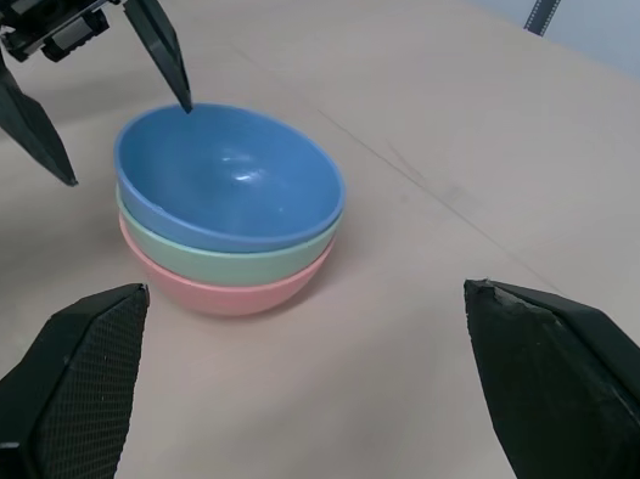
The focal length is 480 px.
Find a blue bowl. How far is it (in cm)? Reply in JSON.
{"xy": [230, 178], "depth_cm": 34.2}
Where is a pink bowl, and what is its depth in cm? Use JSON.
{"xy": [234, 296], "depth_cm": 26.3}
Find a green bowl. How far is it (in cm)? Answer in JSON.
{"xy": [226, 259], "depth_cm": 24.6}
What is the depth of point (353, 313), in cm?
31.5
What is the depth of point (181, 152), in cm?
32.5
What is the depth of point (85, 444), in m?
0.068
